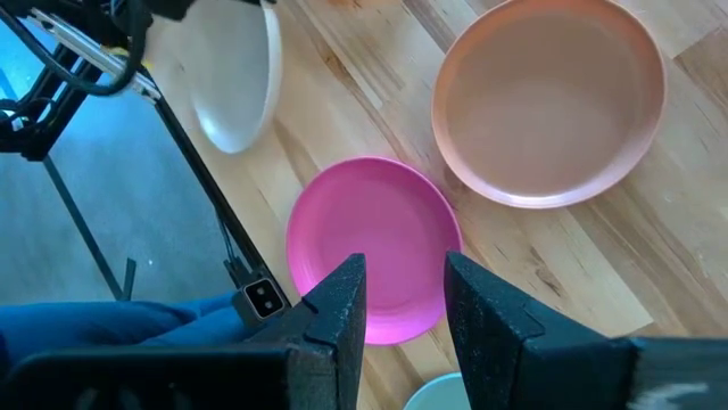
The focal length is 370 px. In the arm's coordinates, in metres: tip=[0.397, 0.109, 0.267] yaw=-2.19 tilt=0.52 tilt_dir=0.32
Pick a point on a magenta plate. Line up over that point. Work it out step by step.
Magenta plate: pixel (372, 211)
Going straight down, the gripper lands at: (501, 210)
Gap right in the image: about -0.132 m
Gap up in the image: about -0.004 m
Image right, in the arm's axes = (cos(yaw), sin(yaw)) = (cos(-2.19), sin(-2.19)) = (-0.580, -0.814)
Image up, in the arm's axes = (-sin(yaw), cos(yaw)) = (0.814, -0.580)
Move = gap right * image right + gap up * image up = -0.132 * (-0.580, -0.814) + (-0.004) * (0.814, -0.580) = (0.073, 0.110) m
Target = tip + move = (0.397, 0.109) + (0.073, 0.110) = (0.470, 0.219) m
Length of the move = sqrt(0.073^2 + 0.110^2) = 0.132 m
Lined up before moving (within 0.02 m)? 0.132 >= 0.02, so no
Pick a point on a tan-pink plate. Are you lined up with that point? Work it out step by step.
Tan-pink plate: pixel (549, 96)
Going straight down, the gripper lands at: (501, 210)
Gap right in the image: about 0.041 m
Gap up in the image: about 0.104 m
Image right, in the arm's axes = (cos(yaw), sin(yaw)) = (cos(-2.19), sin(-2.19)) = (-0.580, -0.814)
Image up, in the arm's axes = (-sin(yaw), cos(yaw)) = (0.814, -0.580)
Move = gap right * image right + gap up * image up = 0.041 * (-0.580, -0.814) + 0.104 * (0.814, -0.580) = (0.061, -0.094) m
Target = tip + move = (0.397, 0.109) + (0.061, -0.094) = (0.458, 0.015) m
Length of the move = sqrt(0.061^2 + (-0.094)^2) = 0.112 m
Lined up (within 0.02 m)? 0.112 >= 0.02, so no
